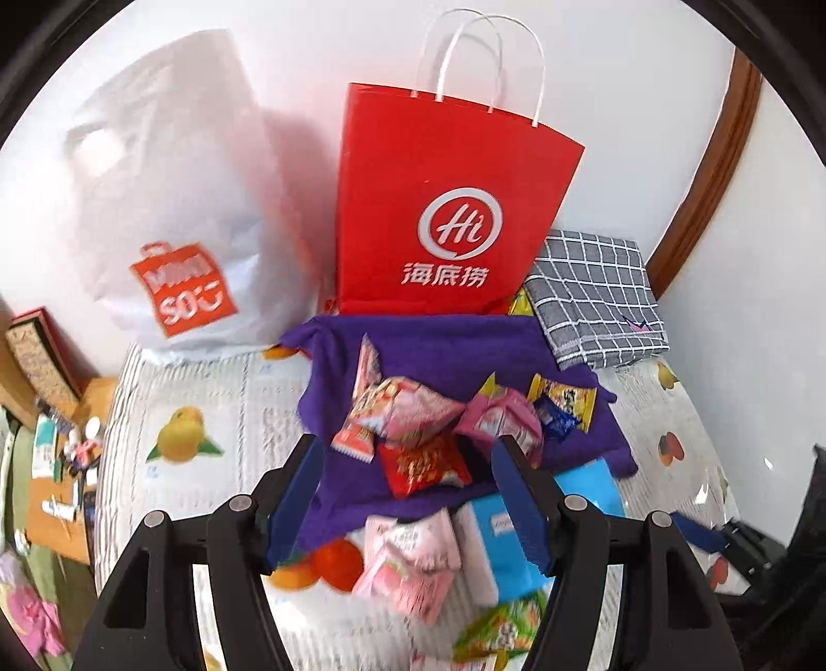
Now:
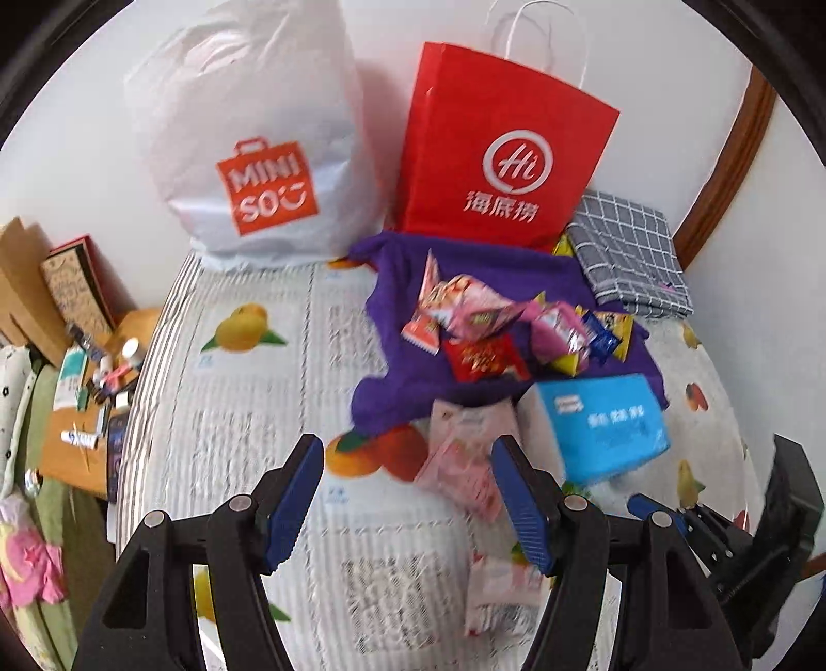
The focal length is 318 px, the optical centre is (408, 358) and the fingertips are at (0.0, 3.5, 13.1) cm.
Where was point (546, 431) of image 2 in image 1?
[479, 552]
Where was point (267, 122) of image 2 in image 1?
[166, 222]
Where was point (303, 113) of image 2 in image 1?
[200, 210]
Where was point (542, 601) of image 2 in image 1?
out of view
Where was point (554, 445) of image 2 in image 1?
[487, 566]
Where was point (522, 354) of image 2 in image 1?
[463, 455]
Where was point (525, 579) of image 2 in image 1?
out of view
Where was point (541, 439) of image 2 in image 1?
[475, 556]
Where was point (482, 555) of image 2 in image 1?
[421, 655]
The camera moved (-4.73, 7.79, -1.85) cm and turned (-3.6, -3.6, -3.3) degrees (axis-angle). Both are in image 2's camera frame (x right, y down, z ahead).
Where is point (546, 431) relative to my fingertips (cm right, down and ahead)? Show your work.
Match in image 1: (479, 552)
Lens distortion: too large to triangulate
Depth by eye ≈ 22.3 cm
Right of the camera ≈ 10.6 cm
Down from the camera ≈ 5.6 cm
From the fingertips = (right, down, depth) - fingertips = (10.6, 5.6, 22.3) - (0.0, 3.5, 13.1) = (10.6, 2.1, 9.2) cm
If I closed now, would that point be between the fingertips? no
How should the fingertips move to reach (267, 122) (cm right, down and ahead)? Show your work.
Match in image 1: (166, 222)
Lens distortion: too large to triangulate
Depth by eye ≈ 19.2 cm
Right of the camera ≈ -11.9 cm
Down from the camera ≈ -20.0 cm
From the fingertips = (right, down, depth) - fingertips = (-11.9, -20.0, 19.2) - (0.0, 3.5, 13.1) = (-11.9, -23.5, 6.1) cm
If I closed now, would that point be between the fingertips? no
